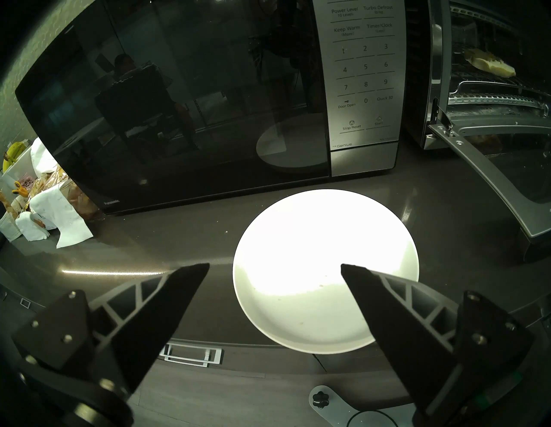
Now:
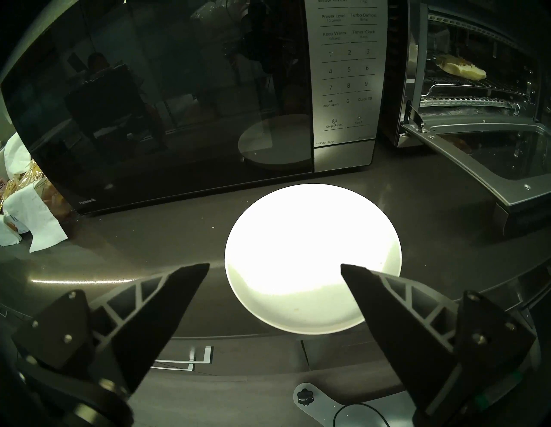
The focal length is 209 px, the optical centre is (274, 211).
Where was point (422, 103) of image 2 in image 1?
[452, 101]
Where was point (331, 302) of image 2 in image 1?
[337, 318]
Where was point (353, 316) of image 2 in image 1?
[362, 335]
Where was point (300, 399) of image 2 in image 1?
[315, 401]
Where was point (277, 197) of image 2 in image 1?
[293, 202]
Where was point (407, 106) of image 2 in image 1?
[434, 105]
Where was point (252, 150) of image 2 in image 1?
[269, 153]
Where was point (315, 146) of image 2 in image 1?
[332, 150]
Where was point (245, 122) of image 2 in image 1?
[257, 126]
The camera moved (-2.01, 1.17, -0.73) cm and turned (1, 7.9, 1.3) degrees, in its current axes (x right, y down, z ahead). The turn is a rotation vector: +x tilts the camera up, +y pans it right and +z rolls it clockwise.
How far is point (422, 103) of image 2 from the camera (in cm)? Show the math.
In image 1: (452, 101)
Lens distortion: too large to triangulate
Estimated depth ~ 32.0 cm
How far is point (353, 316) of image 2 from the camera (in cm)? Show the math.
In image 1: (362, 335)
Lens distortion: too large to triangulate
Estimated depth ~ 17.3 cm
